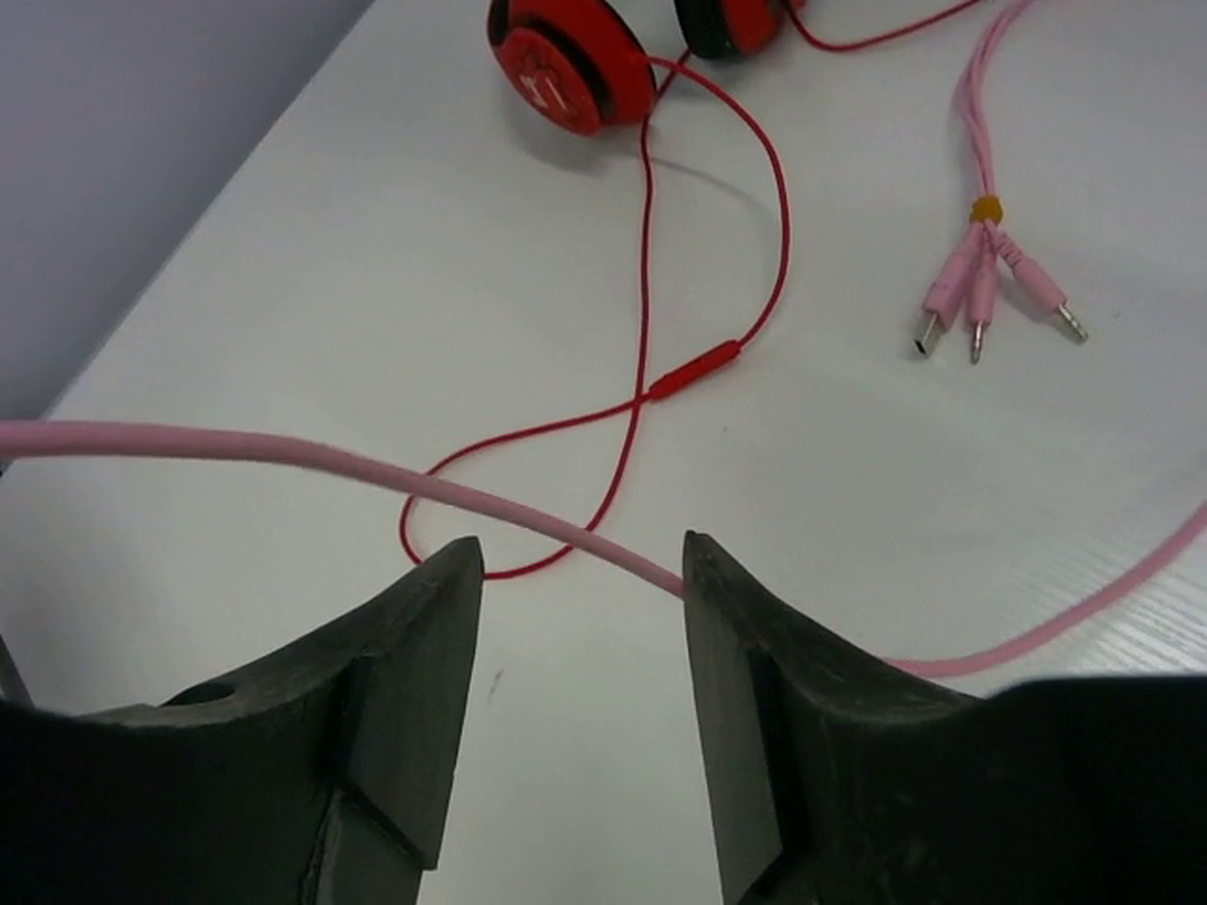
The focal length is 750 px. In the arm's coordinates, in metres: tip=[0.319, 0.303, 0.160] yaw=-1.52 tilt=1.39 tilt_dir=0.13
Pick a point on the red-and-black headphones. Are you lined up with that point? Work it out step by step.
Red-and-black headphones: pixel (568, 55)
Going straight down, the gripper lands at: (751, 684)
Offset right in the image ≈ -0.035 m
Offset up in the image ≈ 0.263 m
Image right, in the arm's axes = (cos(yaw), sin(yaw)) = (cos(-1.52), sin(-1.52)) = (0.051, -0.999)
Image up, in the arm's axes = (-sin(yaw), cos(yaw)) = (0.999, 0.051)
Move = offset right * image right + offset up * image up = -0.035 * (0.051, -0.999) + 0.263 * (0.999, 0.051) = (0.261, 0.048) m
Target = tip + move = (0.319, 0.303) + (0.261, 0.048) = (0.580, 0.351) m
Length of the move = sqrt(0.261^2 + 0.048^2) = 0.265 m
Lined up (within 0.02 m)? 0.265 >= 0.02, so no
